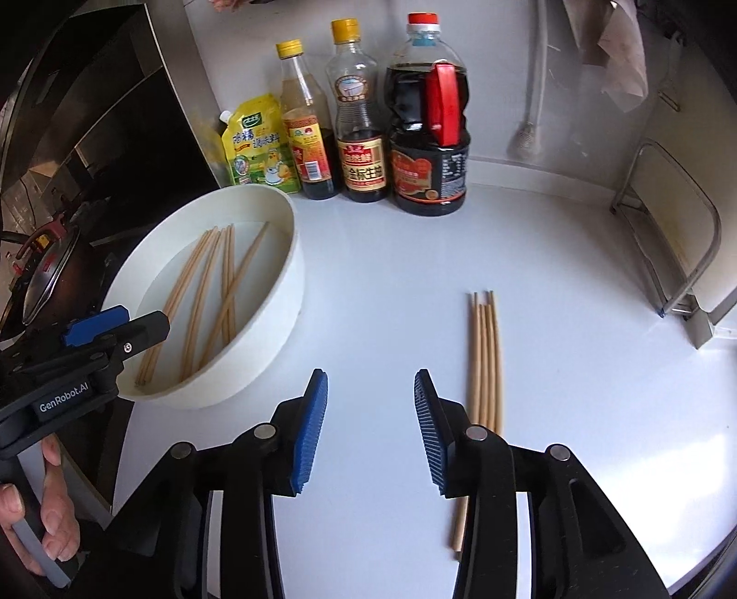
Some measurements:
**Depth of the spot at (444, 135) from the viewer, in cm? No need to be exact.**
Estimated at 25 cm.

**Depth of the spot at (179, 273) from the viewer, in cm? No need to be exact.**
Depth: 33 cm.

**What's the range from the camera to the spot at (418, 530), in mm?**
170 mm, roughly.

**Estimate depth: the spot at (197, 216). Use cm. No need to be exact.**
Around 34 cm.

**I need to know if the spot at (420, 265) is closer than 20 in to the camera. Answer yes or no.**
Yes.

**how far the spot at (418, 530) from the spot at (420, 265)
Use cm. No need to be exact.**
Looks like 26 cm.

